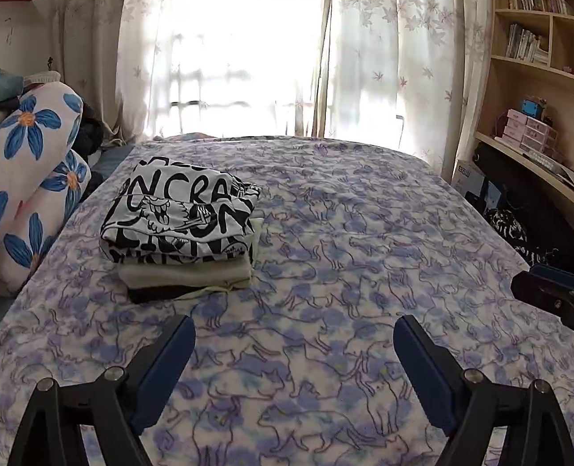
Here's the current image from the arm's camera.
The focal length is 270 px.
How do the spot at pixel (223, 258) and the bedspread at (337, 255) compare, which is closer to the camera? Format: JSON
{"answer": "spot at pixel (223, 258)"}

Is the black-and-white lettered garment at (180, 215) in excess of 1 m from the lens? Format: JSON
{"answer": false}

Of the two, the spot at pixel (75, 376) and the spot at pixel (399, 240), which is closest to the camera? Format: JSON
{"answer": "spot at pixel (75, 376)"}

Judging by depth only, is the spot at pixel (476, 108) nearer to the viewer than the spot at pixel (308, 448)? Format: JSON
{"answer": false}

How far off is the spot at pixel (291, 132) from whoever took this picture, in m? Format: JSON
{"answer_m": 1.304}

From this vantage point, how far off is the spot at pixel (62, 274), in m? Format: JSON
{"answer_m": 0.509}

